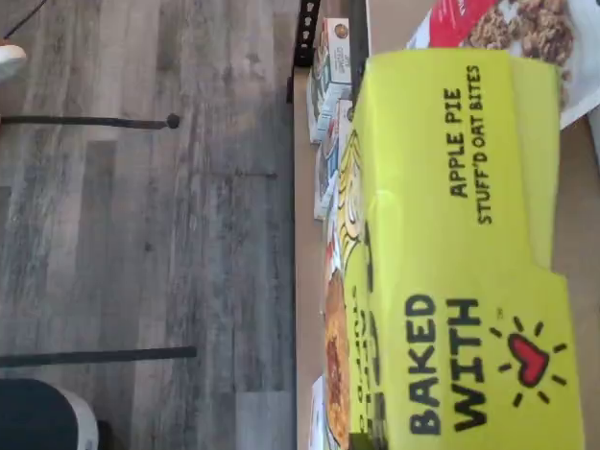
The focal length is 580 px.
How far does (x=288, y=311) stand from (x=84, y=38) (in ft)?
2.409

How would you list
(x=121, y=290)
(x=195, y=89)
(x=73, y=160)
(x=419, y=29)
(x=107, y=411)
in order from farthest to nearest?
1. (x=195, y=89)
2. (x=73, y=160)
3. (x=121, y=290)
4. (x=107, y=411)
5. (x=419, y=29)

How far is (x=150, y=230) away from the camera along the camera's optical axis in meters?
1.107

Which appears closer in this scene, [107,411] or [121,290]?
[107,411]

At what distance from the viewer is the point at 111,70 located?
1.238 metres

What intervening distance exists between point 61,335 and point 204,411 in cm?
28.2

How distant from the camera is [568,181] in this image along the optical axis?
38.6cm

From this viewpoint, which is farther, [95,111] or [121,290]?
[95,111]

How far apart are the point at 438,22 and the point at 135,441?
85.8 centimetres

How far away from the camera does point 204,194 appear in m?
1.146

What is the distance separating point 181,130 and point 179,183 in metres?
0.122

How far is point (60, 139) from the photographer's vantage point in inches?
45.93

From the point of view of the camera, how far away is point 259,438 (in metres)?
0.986

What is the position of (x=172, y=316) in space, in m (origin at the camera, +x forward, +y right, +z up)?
(1.050, -0.231, -0.165)

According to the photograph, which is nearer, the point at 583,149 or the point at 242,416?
the point at 583,149

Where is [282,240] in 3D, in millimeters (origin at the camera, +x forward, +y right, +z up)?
(1125, -34, -30)

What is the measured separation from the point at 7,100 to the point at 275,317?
69.8 cm

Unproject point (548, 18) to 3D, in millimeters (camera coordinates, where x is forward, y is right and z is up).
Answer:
(262, 112, 93)

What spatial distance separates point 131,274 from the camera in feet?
3.515

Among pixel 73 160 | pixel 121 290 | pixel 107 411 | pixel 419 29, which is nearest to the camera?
pixel 419 29

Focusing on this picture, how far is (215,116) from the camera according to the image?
121.5cm

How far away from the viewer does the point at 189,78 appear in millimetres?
1248

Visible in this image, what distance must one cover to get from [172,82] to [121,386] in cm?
62.8
